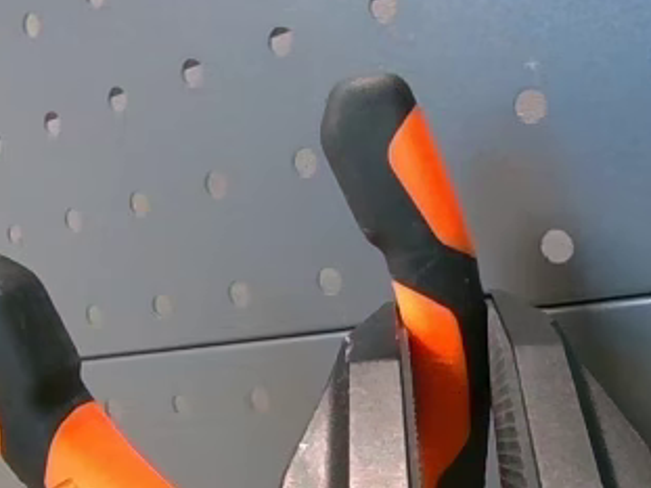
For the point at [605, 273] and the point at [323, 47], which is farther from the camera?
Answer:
The point at [323, 47]
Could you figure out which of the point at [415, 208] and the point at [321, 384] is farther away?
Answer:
The point at [321, 384]
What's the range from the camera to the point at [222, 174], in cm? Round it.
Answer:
Approximately 18 centimeters
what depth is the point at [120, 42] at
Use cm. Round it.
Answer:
Approximately 20 centimeters
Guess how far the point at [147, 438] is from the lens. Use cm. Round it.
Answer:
Approximately 21 centimeters
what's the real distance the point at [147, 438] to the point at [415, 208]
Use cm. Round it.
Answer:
Approximately 12 centimeters
